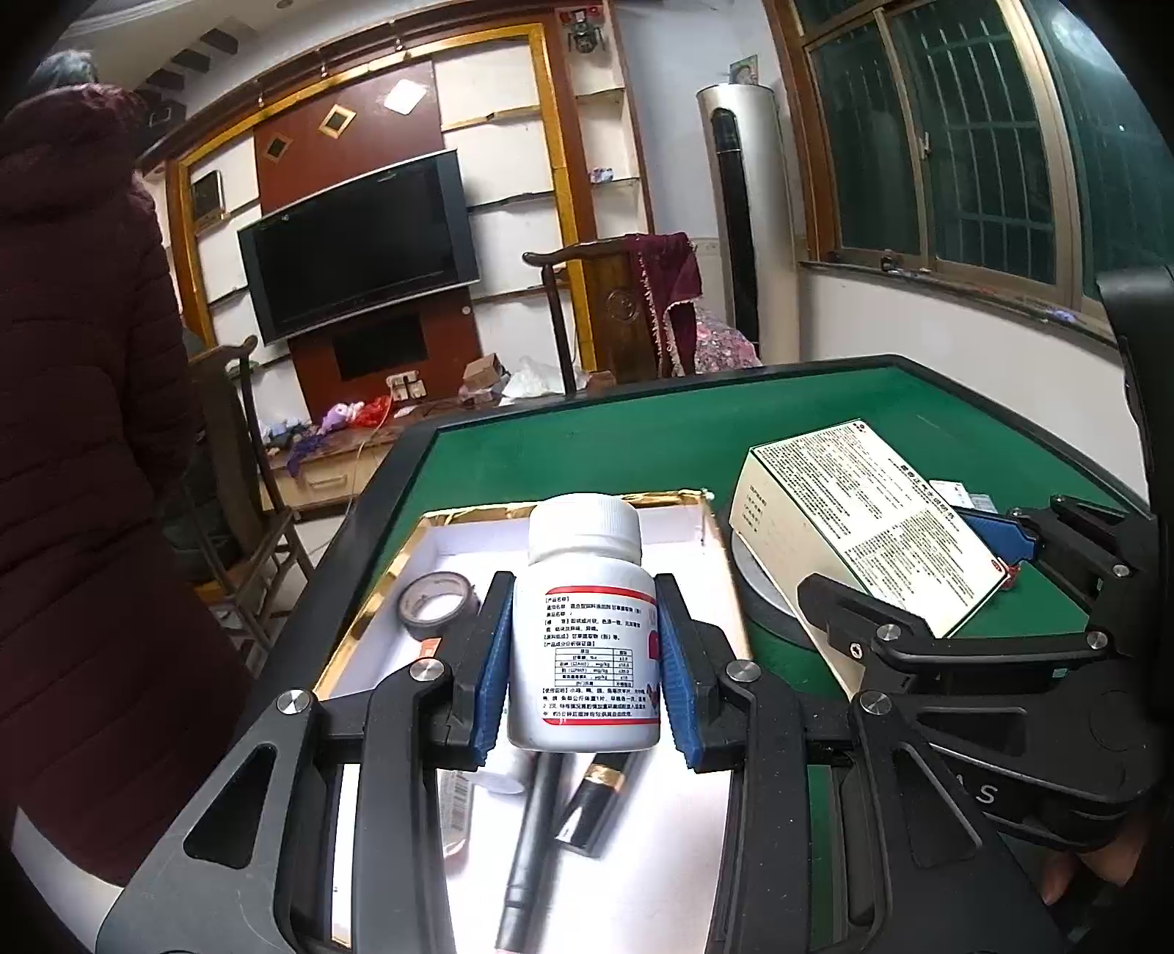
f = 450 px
<question>How far should the jaws open to grab the white pill bottle? Tell me briefly.</question>
<answer>The real width of the white pill bottle is roughly 31 mm.</answer>
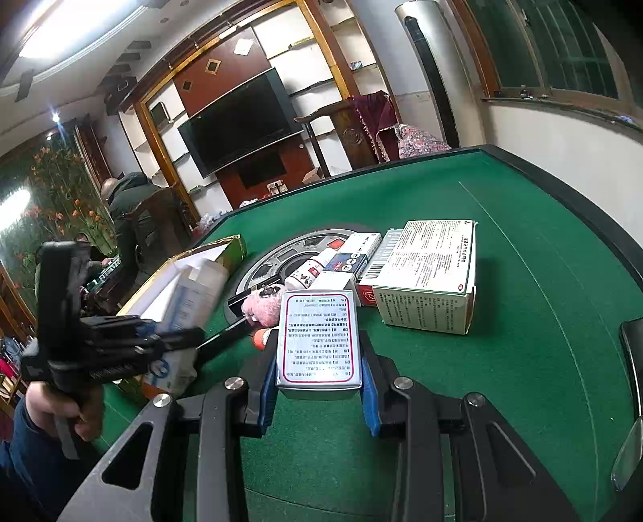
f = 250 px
<question>How far should the jaws open to grab the small flat box? Tell me briefly.</question>
<answer>The real width of the small flat box is roughly 34 mm.</answer>
